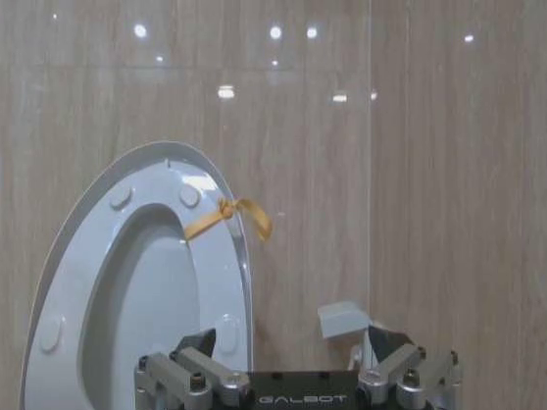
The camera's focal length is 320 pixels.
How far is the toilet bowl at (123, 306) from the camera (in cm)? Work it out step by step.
Real size ≈ 38.0 cm
Opposite edges: (33, 306), (250, 306)
Apparent size = 250 - 33 = 217 px
Distance from the camera = focal length · real size / apparent size = 320 · 38.0 / 217 = 56.0 cm
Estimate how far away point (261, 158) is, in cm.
85.6
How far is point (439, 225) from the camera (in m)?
0.47
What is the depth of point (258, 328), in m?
0.82
